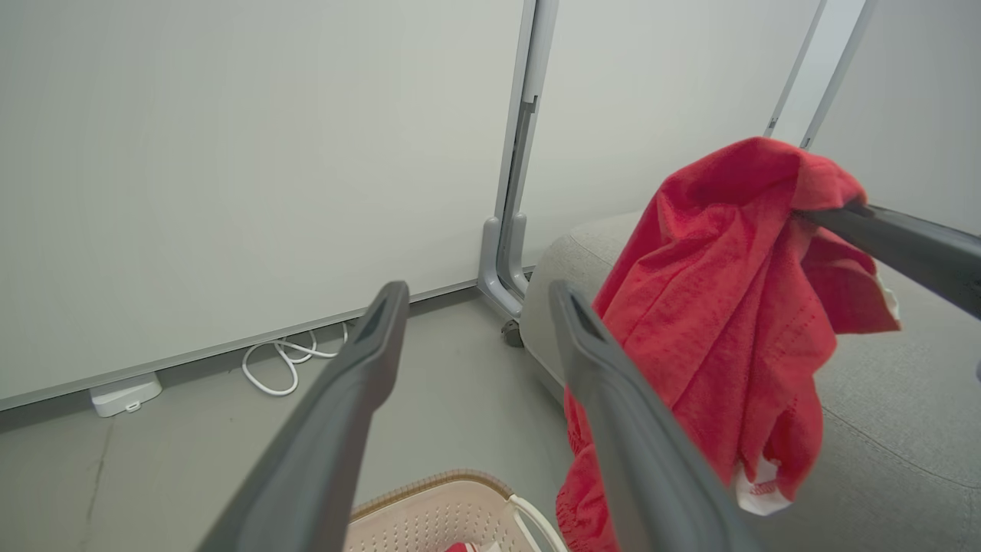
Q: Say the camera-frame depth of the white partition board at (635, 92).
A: 35.1 in
